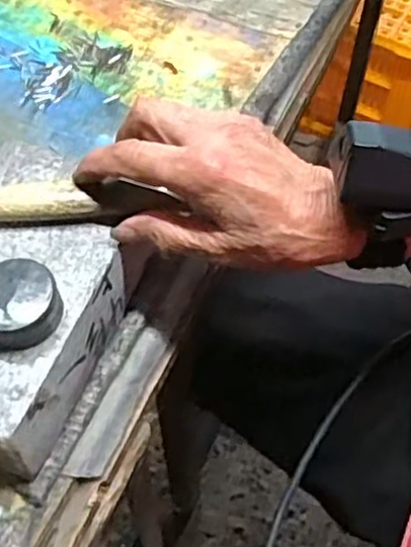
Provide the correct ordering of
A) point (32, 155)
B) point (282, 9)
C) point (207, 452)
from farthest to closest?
point (207, 452) > point (282, 9) > point (32, 155)

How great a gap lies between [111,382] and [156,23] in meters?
0.301

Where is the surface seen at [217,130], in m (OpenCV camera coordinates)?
(0.006, -0.068, 0.314)

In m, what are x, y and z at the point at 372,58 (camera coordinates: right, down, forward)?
(0.250, -0.322, 0.972)

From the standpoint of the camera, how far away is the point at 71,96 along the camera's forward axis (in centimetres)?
48.7

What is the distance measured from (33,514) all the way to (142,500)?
0.540 meters

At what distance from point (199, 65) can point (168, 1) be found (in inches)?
3.14

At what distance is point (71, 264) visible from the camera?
348 millimetres

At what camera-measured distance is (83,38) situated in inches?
20.27

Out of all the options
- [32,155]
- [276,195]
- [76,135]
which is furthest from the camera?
[76,135]

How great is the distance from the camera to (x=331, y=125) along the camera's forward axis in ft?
3.744

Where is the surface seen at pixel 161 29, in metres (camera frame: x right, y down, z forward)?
(-0.036, -0.196, 0.524)

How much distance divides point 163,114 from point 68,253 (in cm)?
8.7

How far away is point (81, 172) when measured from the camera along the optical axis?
0.339 m

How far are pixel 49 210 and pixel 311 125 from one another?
86.6cm

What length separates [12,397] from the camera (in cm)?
31.4

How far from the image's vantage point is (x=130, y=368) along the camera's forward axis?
0.381 meters

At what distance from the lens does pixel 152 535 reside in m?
0.852

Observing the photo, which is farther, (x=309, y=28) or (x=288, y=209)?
(x=309, y=28)

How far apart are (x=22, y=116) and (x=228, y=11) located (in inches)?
7.49

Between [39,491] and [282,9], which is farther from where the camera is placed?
[282,9]

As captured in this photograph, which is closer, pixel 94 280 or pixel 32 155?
pixel 94 280

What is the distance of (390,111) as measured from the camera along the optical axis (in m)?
1.068
